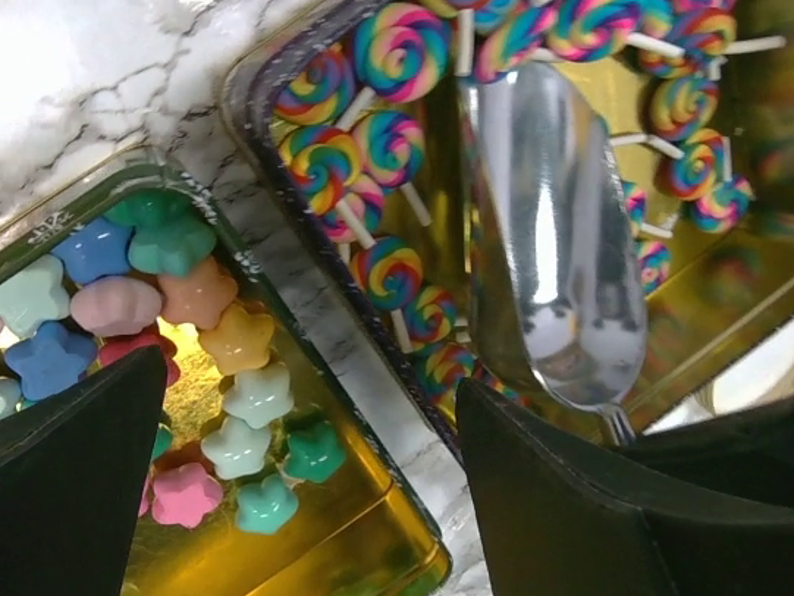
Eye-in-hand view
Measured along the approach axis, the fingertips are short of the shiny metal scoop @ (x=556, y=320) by 2.1 cm.
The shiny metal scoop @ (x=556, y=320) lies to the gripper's right.
